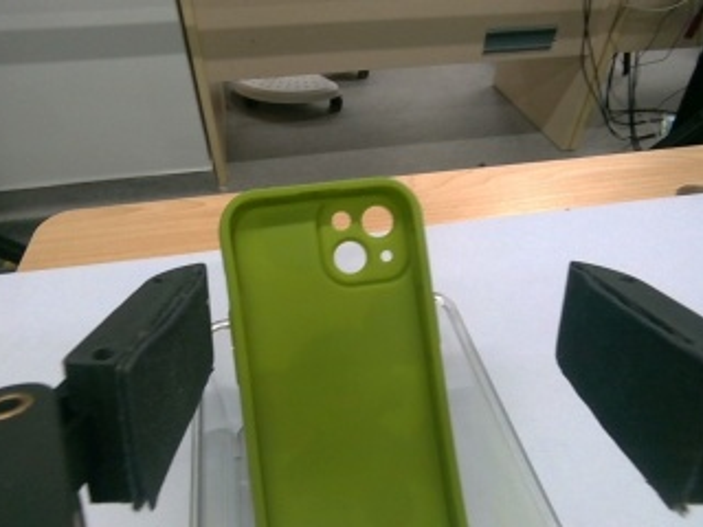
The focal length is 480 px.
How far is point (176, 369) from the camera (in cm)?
8.0
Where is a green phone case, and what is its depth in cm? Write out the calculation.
Position in the image: (341, 363)
Opposite edges: (238, 373), (441, 347)
Size in the image = sqrt((441 - 238)^2 + (373 - 347)^2) = 205 px
Real size: about 7.5 cm
Depth = focal length * real size / size in the image = 480 * 7.5 / 205 = 17.6 cm
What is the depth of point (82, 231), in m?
0.371
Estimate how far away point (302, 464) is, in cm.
17.6
